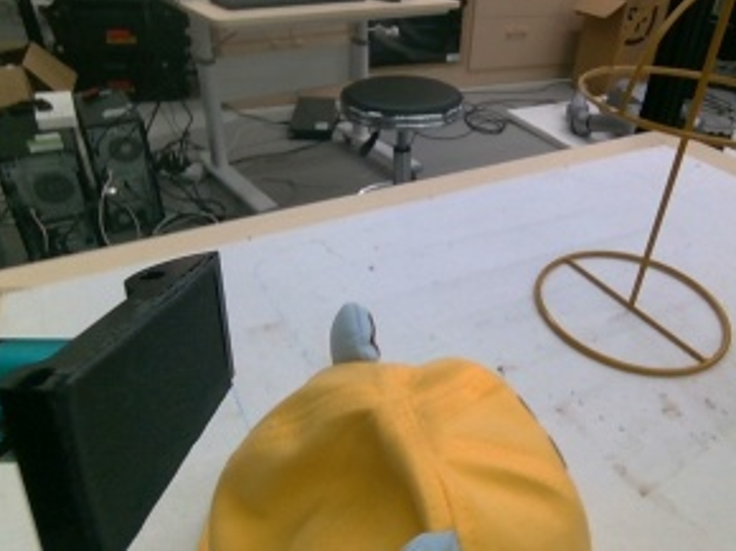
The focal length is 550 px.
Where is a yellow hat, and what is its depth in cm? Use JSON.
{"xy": [402, 450], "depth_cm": 18.3}
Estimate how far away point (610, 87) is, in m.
2.943
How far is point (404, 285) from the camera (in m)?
0.471
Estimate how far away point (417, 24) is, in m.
2.851
